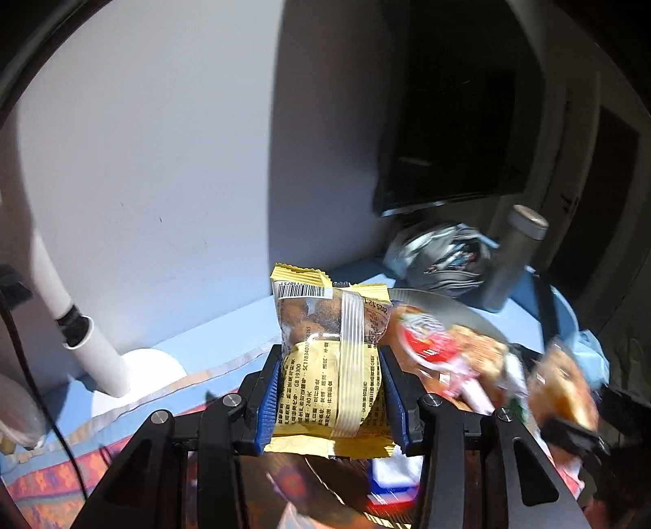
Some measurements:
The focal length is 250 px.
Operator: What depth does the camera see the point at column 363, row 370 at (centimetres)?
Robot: I'd say 9.6 centimetres.
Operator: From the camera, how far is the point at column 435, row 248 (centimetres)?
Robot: Estimated at 38.8 centimetres.
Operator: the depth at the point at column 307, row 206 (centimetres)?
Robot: Looks like 33.6 centimetres.
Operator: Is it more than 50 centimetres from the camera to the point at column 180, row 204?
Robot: No.
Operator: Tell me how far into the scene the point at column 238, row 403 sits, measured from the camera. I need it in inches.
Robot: 2.8 inches.
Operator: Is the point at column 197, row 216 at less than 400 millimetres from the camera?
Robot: Yes.
